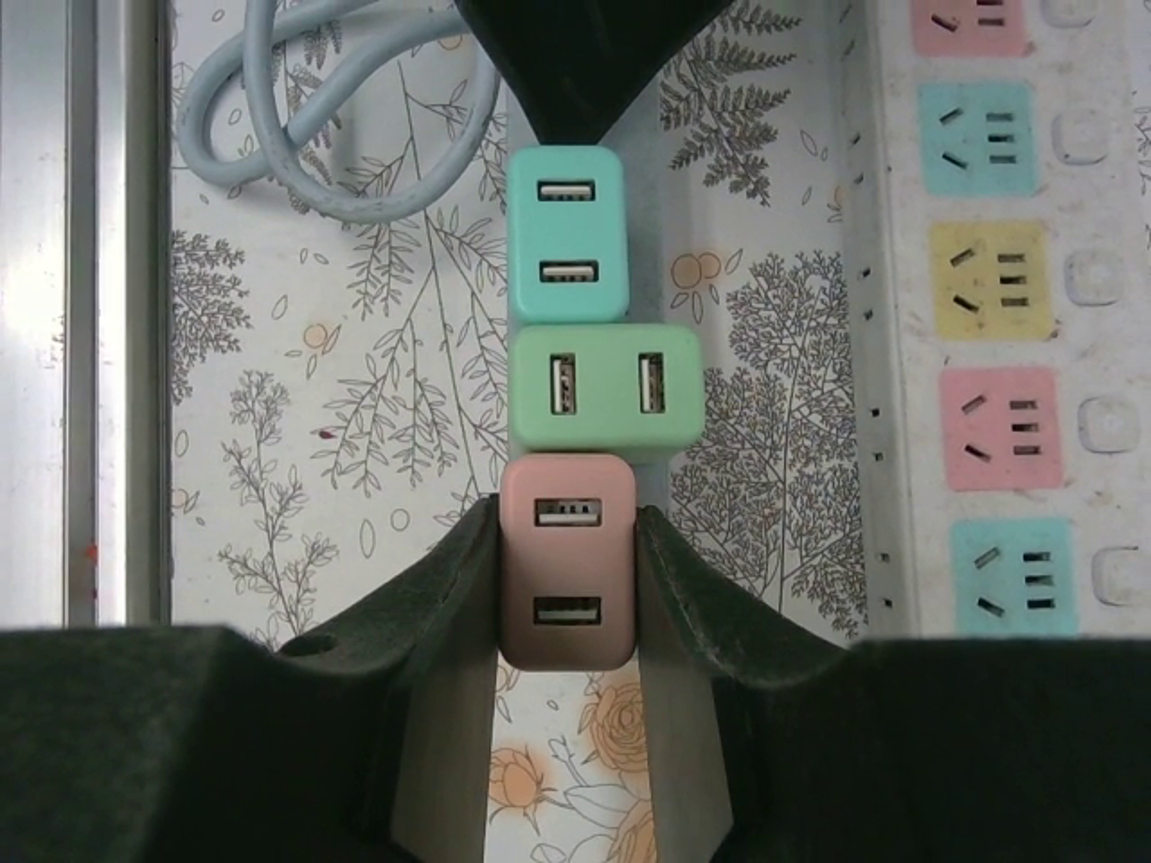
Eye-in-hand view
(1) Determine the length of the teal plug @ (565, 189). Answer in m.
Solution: about 0.039 m
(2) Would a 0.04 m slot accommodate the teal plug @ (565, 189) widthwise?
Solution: yes
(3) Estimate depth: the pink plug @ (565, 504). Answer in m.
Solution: about 0.133 m
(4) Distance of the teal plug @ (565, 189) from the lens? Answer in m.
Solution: about 0.153 m
